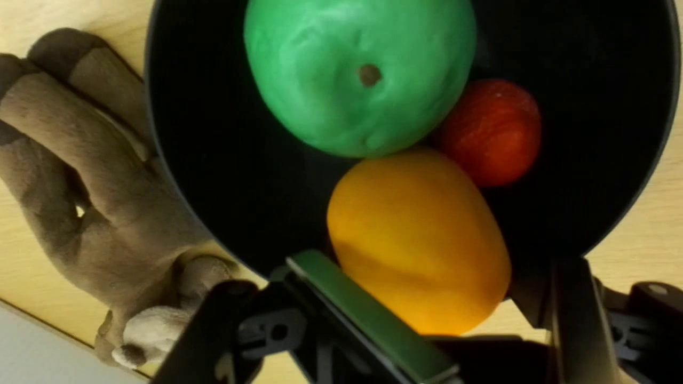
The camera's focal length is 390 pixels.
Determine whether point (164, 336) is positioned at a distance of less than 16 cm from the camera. No.
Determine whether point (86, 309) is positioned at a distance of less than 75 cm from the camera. Yes.
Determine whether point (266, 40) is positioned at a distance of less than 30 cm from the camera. Yes.
